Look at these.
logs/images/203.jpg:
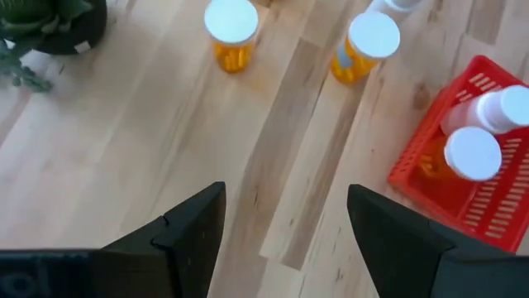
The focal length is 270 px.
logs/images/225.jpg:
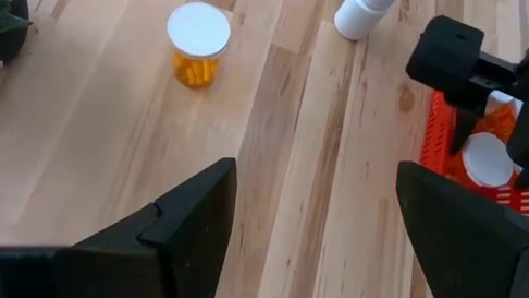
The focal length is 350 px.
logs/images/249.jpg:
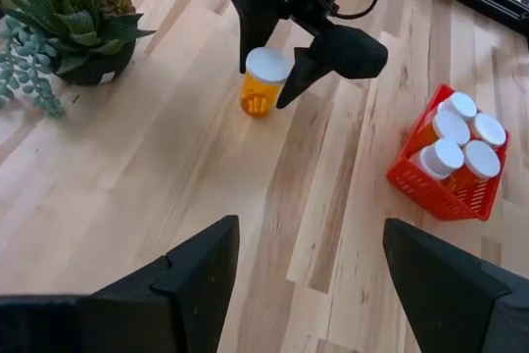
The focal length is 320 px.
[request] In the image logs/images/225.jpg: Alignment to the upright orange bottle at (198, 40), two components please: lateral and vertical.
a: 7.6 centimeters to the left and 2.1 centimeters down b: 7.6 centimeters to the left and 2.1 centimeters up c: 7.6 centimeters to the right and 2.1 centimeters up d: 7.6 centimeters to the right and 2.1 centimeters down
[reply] b: 7.6 centimeters to the left and 2.1 centimeters up
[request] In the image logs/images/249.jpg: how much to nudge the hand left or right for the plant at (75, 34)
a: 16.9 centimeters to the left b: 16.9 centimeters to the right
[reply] a: 16.9 centimeters to the left
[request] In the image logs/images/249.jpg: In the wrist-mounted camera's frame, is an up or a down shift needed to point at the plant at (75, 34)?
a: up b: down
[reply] a: up
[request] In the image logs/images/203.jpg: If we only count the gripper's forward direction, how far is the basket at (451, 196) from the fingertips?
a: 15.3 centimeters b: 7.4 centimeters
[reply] a: 15.3 centimeters
